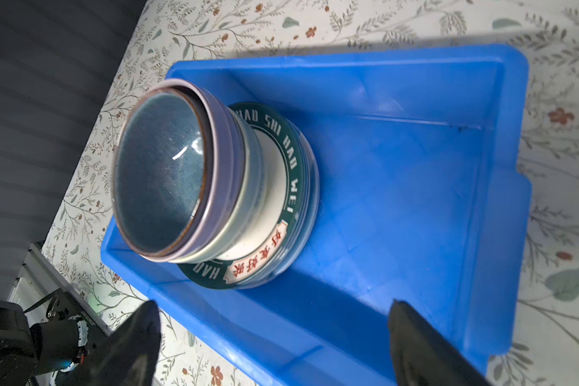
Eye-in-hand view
In which direction and by how much should the end effector translate sideways to align with the green lettered plate located at x=291, y=171?
right by 0.7 inches
Relative to the TCP, is the plastic bin located at x=411, y=179 off to the right?
yes
How far would my fingertips travel in a straight line to get to the dark-blue bowl located at x=162, y=175?
approximately 10.3 inches
